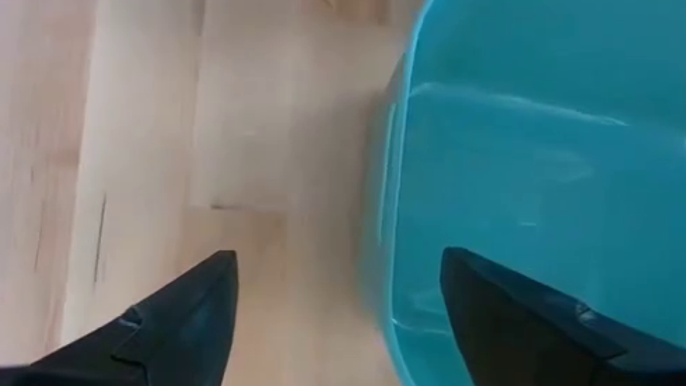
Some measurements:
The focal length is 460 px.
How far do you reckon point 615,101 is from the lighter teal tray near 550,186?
about 4.9cm
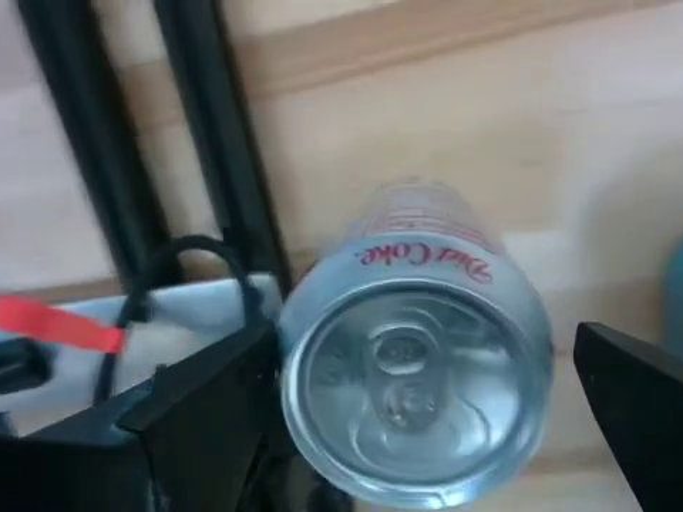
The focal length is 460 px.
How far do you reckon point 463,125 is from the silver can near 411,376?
about 13.0cm
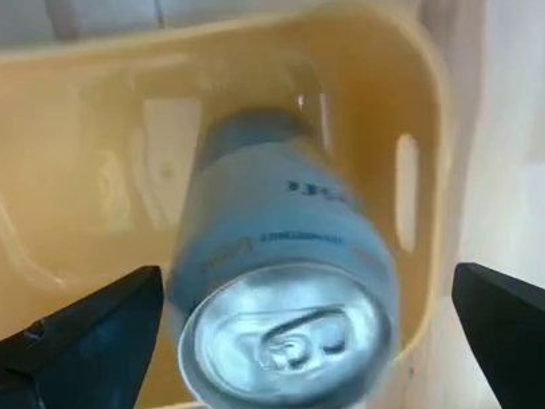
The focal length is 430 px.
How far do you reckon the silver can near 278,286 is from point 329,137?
about 12.4cm
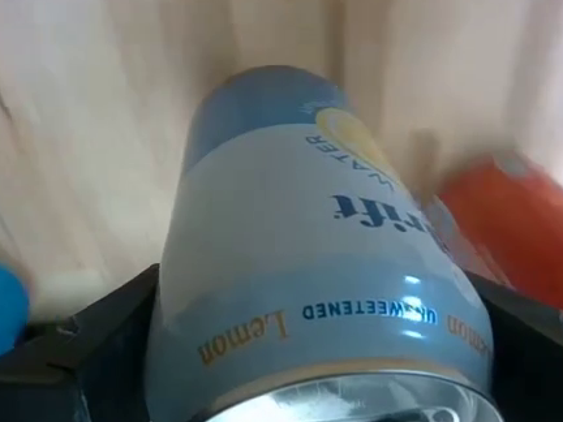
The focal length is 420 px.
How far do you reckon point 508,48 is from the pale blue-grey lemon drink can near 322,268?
about 15.7cm
